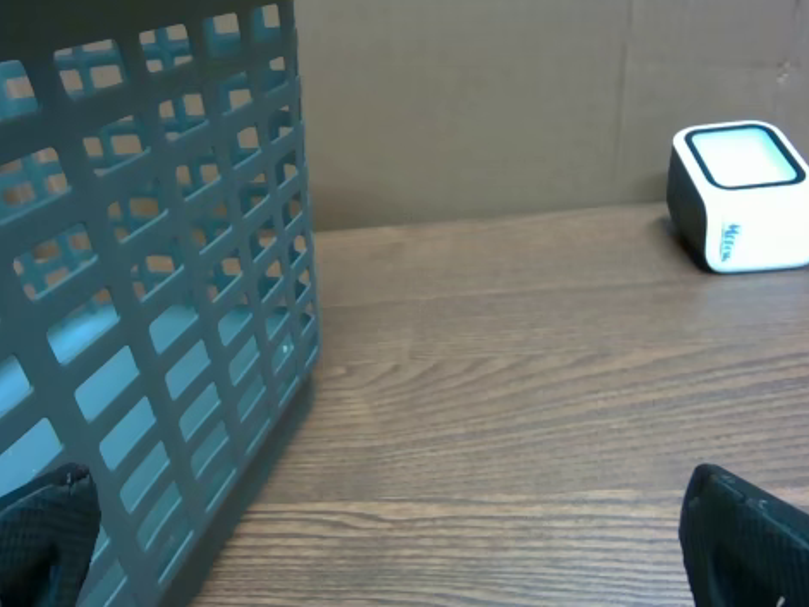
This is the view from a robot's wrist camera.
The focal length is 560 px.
[request] At what distance from the camera does the grey basket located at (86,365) appear?
[reply] The grey basket has a depth from the camera of 17.2cm.
[request] gripper has to go right for the grey basket? (yes/no)
[reply] no
